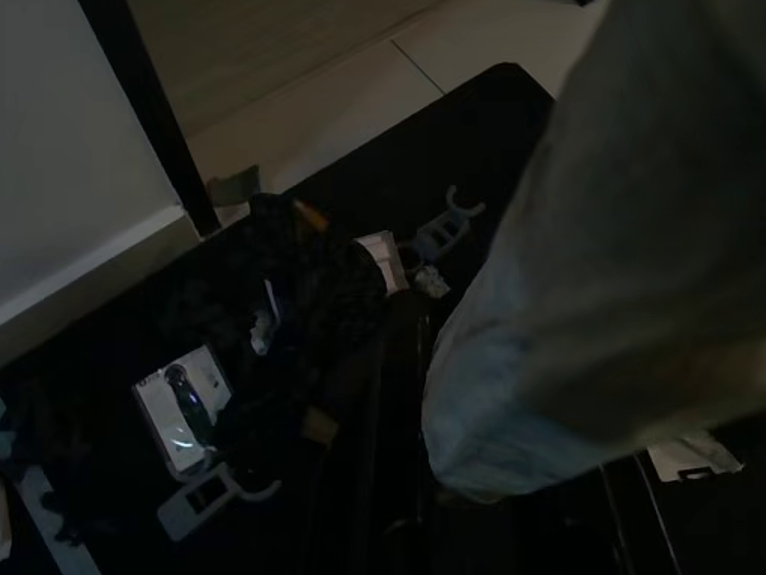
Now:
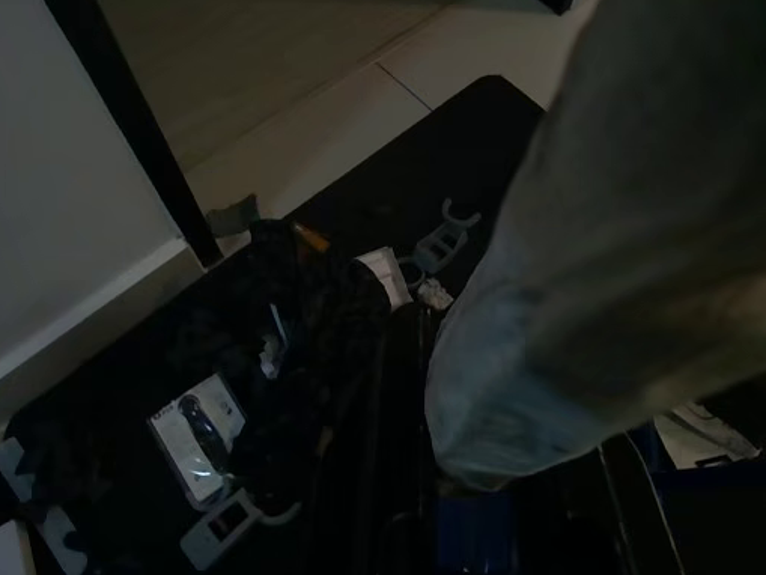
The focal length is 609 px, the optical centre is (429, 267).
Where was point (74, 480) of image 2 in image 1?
[55, 441]
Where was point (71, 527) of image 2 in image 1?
[49, 488]
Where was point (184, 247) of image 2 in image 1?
[182, 215]
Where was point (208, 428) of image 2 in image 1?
[193, 399]
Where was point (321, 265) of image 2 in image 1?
[319, 245]
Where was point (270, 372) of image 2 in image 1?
[259, 348]
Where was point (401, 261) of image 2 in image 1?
[400, 245]
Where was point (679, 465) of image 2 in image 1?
[663, 477]
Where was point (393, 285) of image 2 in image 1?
[390, 269]
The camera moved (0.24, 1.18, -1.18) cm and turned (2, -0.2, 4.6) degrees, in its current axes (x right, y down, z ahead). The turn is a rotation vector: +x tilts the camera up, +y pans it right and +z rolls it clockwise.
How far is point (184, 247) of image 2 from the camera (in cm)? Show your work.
In image 1: (182, 215)
Lens distortion: small
With the camera's turn undone = (182, 215) rotated by (-2, 0.2, -4.6) degrees = (182, 256)
Parallax in y = 256 − 247 = 9 px, too small to triangulate
Depth by eye ≈ 81.3 cm
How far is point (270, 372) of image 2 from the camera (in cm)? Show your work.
In image 1: (259, 348)
Lens distortion: small
With the camera's turn undone = (259, 348) rotated by (-2, 0.2, -4.6) degrees = (268, 383)
Parallax in y = 383 − 372 = 11 px
Pixels from centre = 383 − 267 = 116 px
Depth = (focal length × move down − pixels from centre × move ahead) ÷ parallax = (609 × 1.18 − 116 × (-1.18)) ÷ 11 = (718.62 − (-136.88)) ÷ 11 = 855.5 ÷ 11 = 77.8 cm
